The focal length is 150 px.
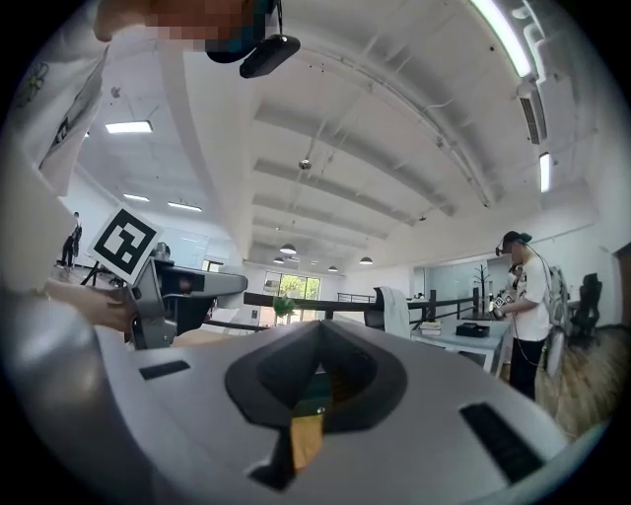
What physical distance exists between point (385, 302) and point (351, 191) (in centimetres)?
341.5

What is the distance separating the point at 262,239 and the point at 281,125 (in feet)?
15.691

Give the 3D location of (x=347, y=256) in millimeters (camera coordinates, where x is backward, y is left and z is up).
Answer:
(-7122, -1370, -349)

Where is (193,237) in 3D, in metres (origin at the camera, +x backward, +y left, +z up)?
(-4.481, 4.562, 0.456)

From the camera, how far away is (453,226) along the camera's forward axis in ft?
11.624

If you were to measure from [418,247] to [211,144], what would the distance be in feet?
18.961

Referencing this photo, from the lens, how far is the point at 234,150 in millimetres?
1777

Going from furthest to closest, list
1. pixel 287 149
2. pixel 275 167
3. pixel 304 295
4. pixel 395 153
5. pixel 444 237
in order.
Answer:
1. pixel 304 295
2. pixel 444 237
3. pixel 275 167
4. pixel 287 149
5. pixel 395 153

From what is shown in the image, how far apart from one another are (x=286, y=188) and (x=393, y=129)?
292.6 centimetres

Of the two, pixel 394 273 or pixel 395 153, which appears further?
pixel 394 273

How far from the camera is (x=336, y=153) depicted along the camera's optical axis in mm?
2617

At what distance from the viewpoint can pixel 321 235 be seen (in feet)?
19.398

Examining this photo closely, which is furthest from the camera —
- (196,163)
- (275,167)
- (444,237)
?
(444,237)

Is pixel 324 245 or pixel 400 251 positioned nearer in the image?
pixel 400 251

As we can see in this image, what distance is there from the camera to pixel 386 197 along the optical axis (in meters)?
3.771

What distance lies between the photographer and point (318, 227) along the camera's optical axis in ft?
18.801

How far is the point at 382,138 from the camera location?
6.767ft

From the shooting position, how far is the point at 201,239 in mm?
4588

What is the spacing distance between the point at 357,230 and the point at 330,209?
53.53 inches

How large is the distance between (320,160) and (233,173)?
1.743 m

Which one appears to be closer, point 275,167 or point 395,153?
point 395,153

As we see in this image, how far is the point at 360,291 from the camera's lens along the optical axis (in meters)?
6.705

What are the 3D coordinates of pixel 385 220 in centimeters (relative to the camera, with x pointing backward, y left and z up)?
(-490.9, -229.4, 102.3)
